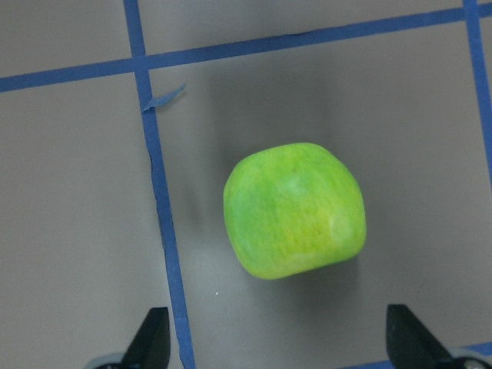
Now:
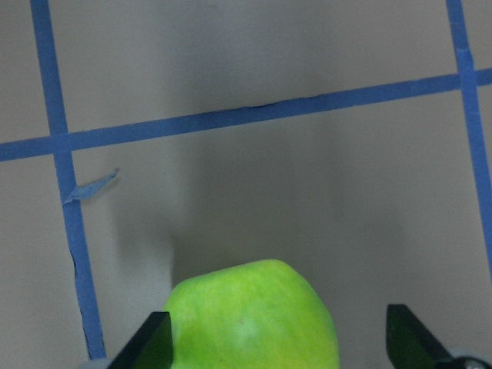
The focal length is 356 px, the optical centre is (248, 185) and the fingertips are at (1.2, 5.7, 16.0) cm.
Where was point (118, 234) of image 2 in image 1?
[185, 137]
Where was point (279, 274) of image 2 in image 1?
[319, 148]
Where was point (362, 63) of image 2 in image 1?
out of view
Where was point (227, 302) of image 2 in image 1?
[282, 160]
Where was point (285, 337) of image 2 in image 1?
[327, 182]
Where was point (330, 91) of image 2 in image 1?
[356, 21]
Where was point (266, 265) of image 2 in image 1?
[308, 144]
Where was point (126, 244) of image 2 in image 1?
[191, 144]
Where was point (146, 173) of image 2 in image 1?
[208, 87]
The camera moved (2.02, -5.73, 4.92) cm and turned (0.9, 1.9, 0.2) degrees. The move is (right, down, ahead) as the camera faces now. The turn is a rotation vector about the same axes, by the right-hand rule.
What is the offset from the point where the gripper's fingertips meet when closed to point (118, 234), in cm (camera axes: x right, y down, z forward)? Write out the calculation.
In image 1: (185, 137)
Lens distortion: small
With the camera's turn undone = (185, 137) rotated by (-0.9, -1.9, -0.2) degrees = (173, 143)
Shift in y = 143 - 234 = -91 px
Pixels from centre = 143 - 185 = -42 px
Depth = (focal length * move down - pixels from centre * move ahead) / shift = (356 * (-5.73) - (-42) * 4.92) / (-91) = (-2039.88 - (-206.64)) / (-91) = -1833.24 / (-91) = 20.1 cm
Right of the camera = (x - centre x) * depth / focal length = (118 - 248) * 20.1 / 356 = -7.3 cm
Down from the camera = (y - centre y) * depth / focal length = (234 - 185) * 20.1 / 356 = 2.8 cm
Offset = (right, down, depth) - fingertips = (-7.3, 2.8, 20.1) - (1.2, 5.7, 16.0) = (-8.5, -2.9, 4.1) cm
Would closing now pinch that exact spot? no
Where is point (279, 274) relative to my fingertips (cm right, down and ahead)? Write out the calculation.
In image 1: (319, 148)
Lens distortion: small
With the camera's turn undone = (319, 148) rotated by (-0.9, -1.9, -0.2) degrees = (307, 154)
Shift in y = 154 - 274 = -120 px
Pixels from centre = 154 - 185 = -31 px
Depth = (focal length * move down - pixels from centre * move ahead) / shift = (356 * (-5.73) - (-31) * 4.92) / (-120) = (-2039.88 - (-152.52)) / (-120) = -1887.36 / (-120) = 15.7 cm
Right of the camera = (x - centre x) * depth / focal length = (279 - 248) * 15.7 / 356 = 1.4 cm
Down from the camera = (y - centre y) * depth / focal length = (274 - 185) * 15.7 / 356 = 3.9 cm
Offset = (right, down, depth) - fingertips = (1.4, 3.9, 15.7) - (1.2, 5.7, 16.0) = (0.2, -1.8, -0.3) cm
Would closing now pinch that exact spot? no
